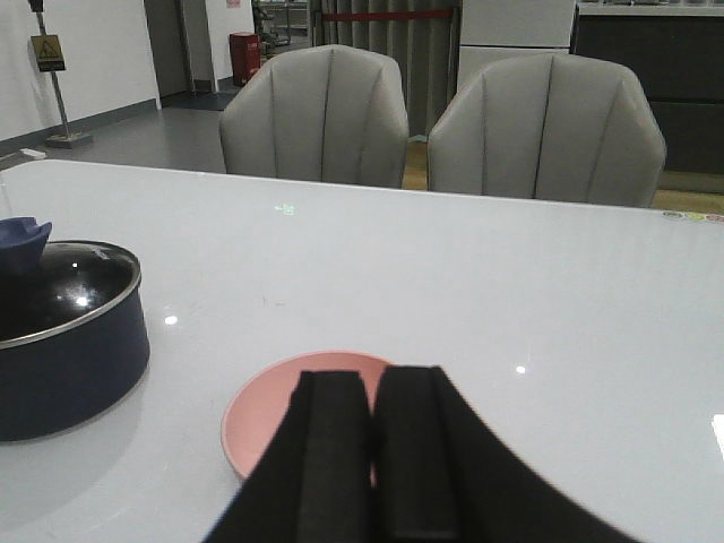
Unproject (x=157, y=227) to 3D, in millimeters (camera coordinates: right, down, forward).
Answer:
(-295, -45, 786)

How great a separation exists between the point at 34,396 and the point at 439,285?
0.394 meters

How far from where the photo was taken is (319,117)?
4.487 ft

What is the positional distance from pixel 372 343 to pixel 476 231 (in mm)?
293

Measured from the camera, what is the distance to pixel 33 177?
3.279 ft

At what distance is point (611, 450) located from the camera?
0.401 metres

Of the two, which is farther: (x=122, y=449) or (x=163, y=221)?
(x=163, y=221)

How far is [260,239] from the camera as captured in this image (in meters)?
0.744

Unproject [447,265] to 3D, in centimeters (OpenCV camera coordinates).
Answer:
(9.7, 0.7, 66.6)

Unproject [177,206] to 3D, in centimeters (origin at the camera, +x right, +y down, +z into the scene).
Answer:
(-29.2, -8.2, 85.7)

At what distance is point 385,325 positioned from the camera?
0.553 m

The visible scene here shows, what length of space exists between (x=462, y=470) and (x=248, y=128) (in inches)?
52.67

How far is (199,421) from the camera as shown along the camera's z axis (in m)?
0.434

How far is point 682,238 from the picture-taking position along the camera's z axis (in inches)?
28.27

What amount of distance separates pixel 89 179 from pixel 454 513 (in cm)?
105.3

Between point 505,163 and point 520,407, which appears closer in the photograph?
point 520,407

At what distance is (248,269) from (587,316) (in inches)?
15.05

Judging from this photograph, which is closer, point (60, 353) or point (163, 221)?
point (60, 353)

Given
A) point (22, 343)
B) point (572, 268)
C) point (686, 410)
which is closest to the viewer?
point (22, 343)

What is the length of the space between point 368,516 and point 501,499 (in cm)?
1.7

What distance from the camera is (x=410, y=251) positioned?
0.703 meters

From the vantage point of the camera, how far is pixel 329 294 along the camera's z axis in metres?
0.607

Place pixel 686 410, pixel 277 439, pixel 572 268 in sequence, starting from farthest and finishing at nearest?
pixel 572 268 > pixel 686 410 > pixel 277 439
